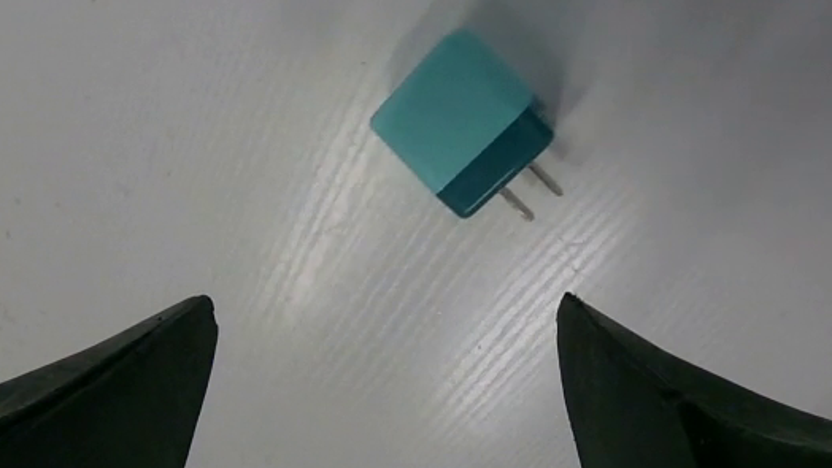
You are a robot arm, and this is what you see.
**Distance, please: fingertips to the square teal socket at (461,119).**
6.9 centimeters.

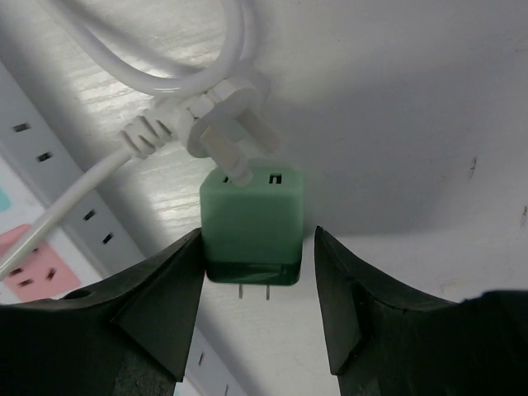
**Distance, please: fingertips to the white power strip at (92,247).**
7.0 centimeters.

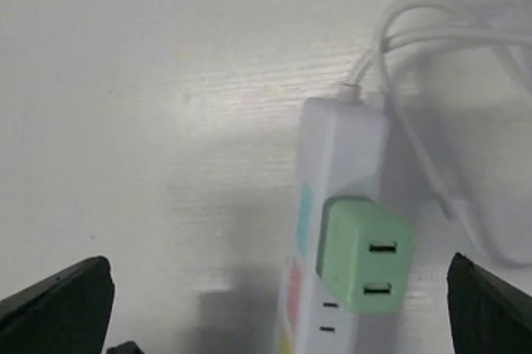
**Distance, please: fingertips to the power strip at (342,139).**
11.9 centimeters.

